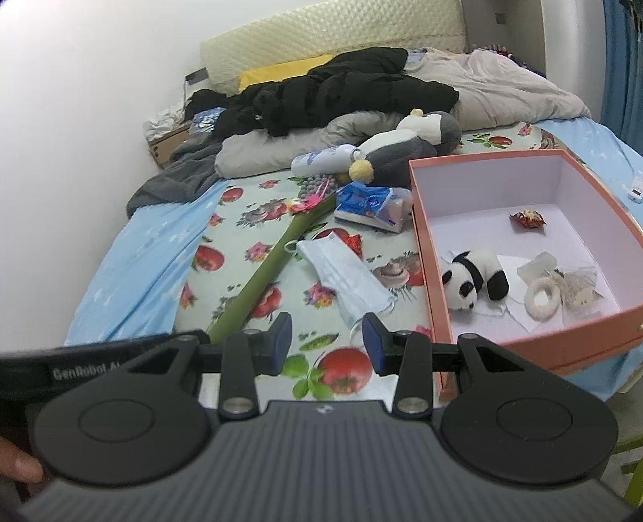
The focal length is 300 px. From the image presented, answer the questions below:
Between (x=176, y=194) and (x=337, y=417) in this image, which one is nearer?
(x=337, y=417)

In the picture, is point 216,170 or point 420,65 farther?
point 420,65

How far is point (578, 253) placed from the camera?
0.368 meters

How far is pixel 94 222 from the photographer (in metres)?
1.240

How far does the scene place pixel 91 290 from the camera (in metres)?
0.636

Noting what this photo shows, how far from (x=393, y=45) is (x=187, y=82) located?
59.25 inches

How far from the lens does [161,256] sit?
2.132ft

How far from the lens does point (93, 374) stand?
98 millimetres

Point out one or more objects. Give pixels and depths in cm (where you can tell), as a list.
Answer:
- blue tissue pack [374, 205]: 50.7 cm
- beige duvet [502, 88]: 79.8 cm
- grey penguin plush [406, 147]: 55.7 cm
- small panda plush [472, 279]: 34.9 cm
- blue face mask [346, 279]: 46.5 cm
- orange box [426, 257]

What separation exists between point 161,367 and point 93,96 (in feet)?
6.306

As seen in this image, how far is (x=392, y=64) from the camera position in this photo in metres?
0.913

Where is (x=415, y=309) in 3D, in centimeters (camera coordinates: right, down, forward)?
(12.4, 8.5, 39.9)

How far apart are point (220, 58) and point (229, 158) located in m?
1.406

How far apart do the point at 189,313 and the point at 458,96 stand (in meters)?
0.838

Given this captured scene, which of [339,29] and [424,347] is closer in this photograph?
[424,347]

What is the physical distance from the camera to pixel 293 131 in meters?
0.860

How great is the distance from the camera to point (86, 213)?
1.184 m

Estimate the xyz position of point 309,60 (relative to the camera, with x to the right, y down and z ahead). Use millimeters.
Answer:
(-111, -1219, 1662)
